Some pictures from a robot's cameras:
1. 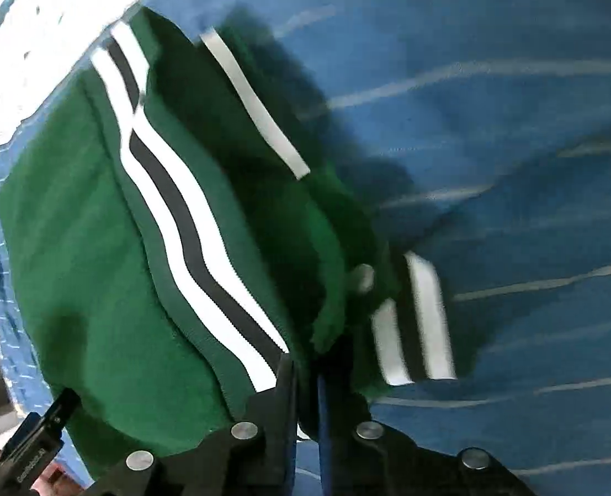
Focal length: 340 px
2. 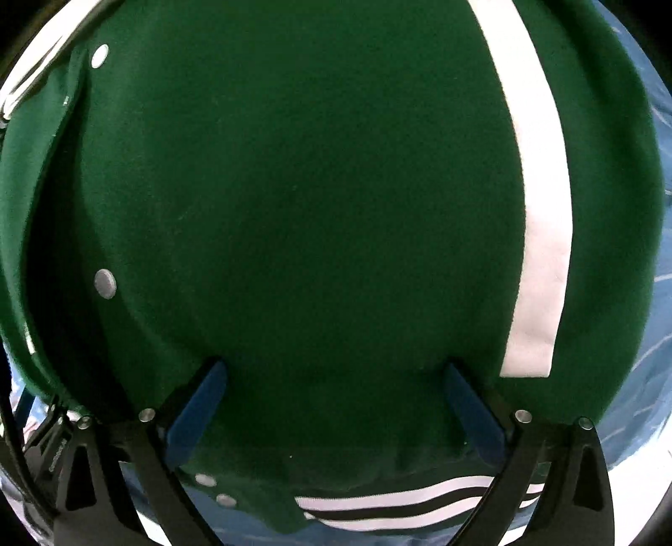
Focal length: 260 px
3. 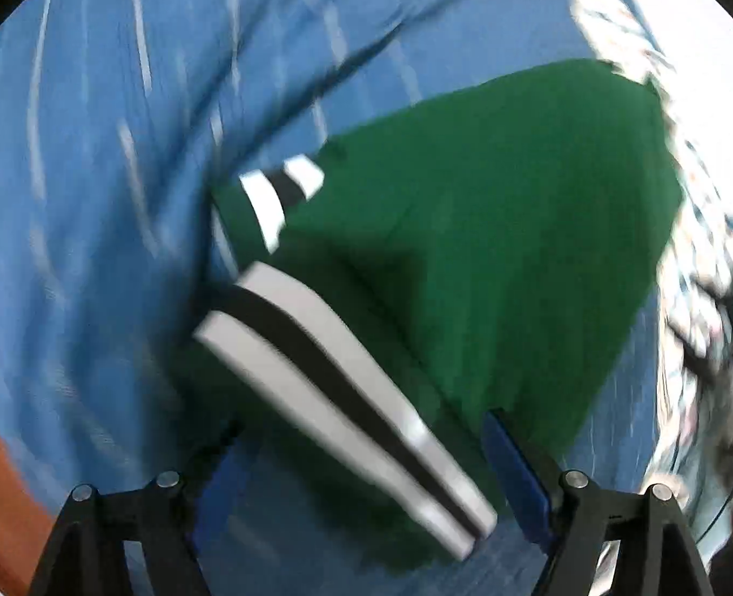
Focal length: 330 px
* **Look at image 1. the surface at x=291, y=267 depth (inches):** 5.2
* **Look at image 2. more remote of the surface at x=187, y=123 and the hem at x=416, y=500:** hem at x=416, y=500
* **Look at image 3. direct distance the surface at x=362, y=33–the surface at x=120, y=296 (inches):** 7.6
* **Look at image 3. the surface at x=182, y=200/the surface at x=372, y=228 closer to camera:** surface at x=182, y=200
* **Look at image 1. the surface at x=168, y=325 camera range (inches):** 6.6
